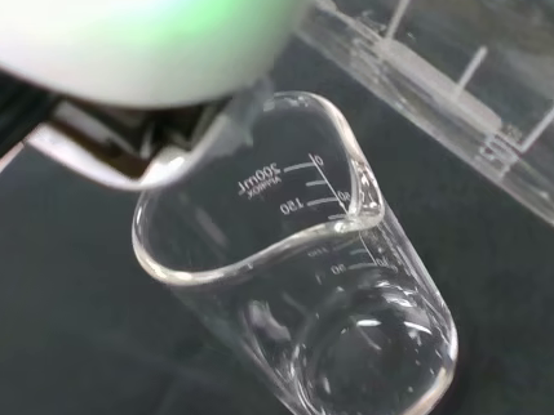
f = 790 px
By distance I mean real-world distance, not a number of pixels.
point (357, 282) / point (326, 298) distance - 0.5 in.
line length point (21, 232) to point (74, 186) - 1.5 in.
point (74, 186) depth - 17.6 in.
